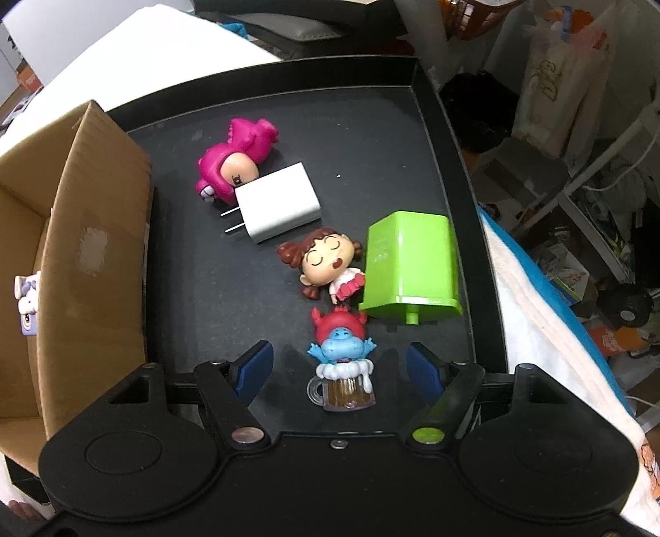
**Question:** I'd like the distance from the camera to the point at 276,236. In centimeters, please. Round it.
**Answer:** It's roughly 19 centimeters from the lens.

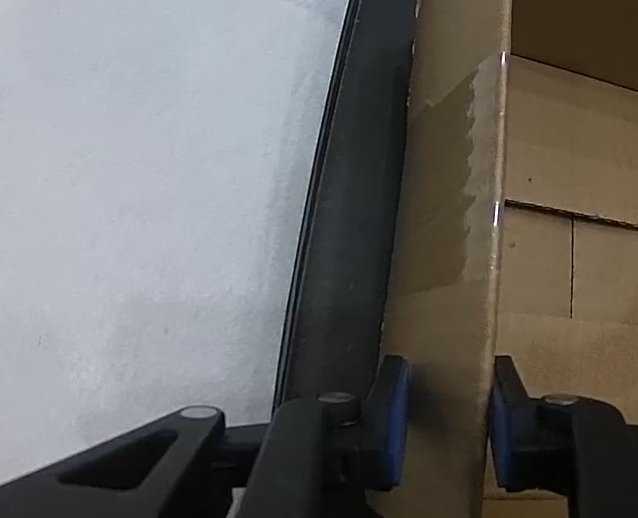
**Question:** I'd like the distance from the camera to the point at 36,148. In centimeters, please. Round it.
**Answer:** It's roughly 23 centimeters from the lens.

